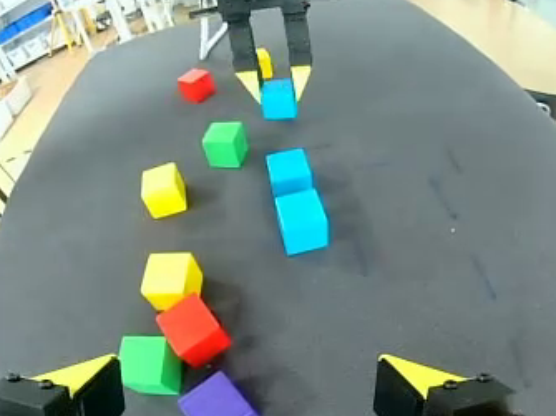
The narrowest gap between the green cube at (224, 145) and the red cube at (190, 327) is 0.143 m.
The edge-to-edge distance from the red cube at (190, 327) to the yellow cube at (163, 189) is 0.102 m.
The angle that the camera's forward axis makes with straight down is 41 deg.
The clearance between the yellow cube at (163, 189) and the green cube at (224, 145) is 0.032 m.
